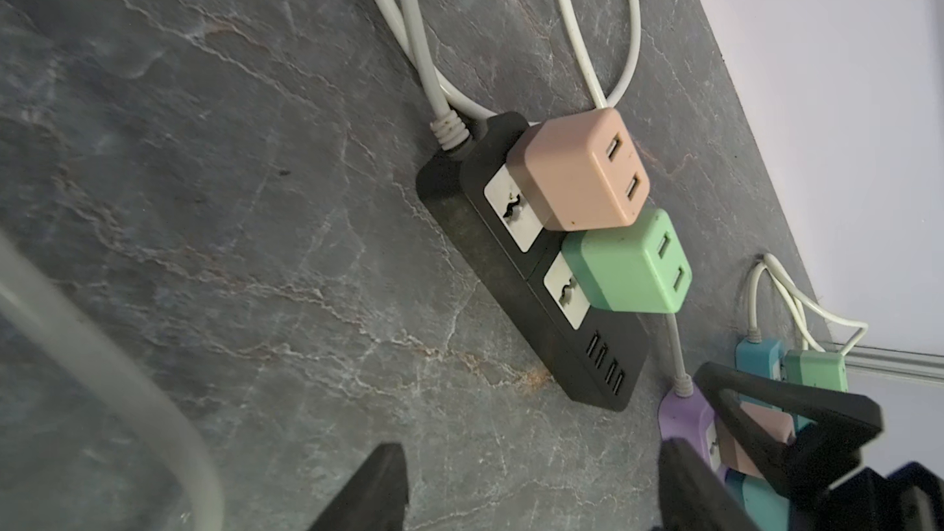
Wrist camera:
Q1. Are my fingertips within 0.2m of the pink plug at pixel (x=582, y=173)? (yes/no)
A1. Yes.

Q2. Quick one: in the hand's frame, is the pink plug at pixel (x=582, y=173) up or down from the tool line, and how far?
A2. 0.028m up.

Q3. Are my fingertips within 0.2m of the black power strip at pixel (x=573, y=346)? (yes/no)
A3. Yes.

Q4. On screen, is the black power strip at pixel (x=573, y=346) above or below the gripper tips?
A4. Above.

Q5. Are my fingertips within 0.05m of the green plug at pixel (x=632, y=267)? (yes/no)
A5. No.

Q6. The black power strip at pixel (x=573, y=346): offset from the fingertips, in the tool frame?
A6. 0.026m right, 0.060m down and 0.103m forward.

